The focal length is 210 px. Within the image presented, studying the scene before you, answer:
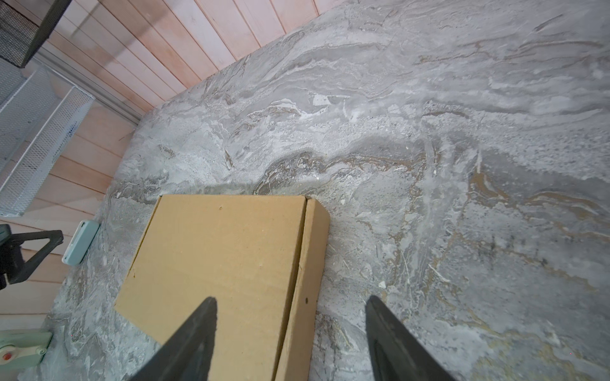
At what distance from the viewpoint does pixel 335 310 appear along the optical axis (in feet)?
0.666

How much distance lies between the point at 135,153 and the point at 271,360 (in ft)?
2.249

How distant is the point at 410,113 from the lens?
9.57 inches

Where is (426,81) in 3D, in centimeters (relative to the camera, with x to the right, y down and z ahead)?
(16.0, -11.4, 24.8)

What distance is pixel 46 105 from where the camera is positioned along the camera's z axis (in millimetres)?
580

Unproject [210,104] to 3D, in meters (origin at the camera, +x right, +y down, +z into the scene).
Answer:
(-0.188, -0.181, 0.509)

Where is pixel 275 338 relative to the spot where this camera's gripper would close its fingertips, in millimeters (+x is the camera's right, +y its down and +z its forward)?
(-10, 62, 73)

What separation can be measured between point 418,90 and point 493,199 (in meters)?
0.138

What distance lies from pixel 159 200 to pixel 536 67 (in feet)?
1.575

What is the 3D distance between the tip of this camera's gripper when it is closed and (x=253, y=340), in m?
0.111

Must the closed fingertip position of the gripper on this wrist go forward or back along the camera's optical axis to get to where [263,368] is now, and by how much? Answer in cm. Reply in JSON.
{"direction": "forward", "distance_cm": 7.0}

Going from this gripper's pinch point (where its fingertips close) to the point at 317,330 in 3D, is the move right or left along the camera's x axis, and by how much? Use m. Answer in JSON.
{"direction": "right", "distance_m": 0.027}

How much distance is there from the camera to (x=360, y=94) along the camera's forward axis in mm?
291

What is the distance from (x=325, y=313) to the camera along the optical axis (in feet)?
0.677

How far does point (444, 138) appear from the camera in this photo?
21.4 cm

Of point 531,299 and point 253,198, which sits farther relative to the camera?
point 253,198

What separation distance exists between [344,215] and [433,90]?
0.542ft

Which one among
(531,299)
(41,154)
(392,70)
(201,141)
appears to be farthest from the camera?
(41,154)

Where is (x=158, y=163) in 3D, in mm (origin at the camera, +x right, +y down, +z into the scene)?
(-323, -52, 527)

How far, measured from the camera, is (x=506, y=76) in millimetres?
208

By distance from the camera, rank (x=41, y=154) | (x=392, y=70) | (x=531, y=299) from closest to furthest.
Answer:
1. (x=531, y=299)
2. (x=392, y=70)
3. (x=41, y=154)

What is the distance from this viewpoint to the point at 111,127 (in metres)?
0.728

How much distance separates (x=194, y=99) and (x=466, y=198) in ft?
1.980

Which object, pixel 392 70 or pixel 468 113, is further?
pixel 392 70

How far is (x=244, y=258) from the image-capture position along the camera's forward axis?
216 millimetres

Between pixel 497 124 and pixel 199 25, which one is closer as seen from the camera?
pixel 497 124

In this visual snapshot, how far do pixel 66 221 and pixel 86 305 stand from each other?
1.064 feet
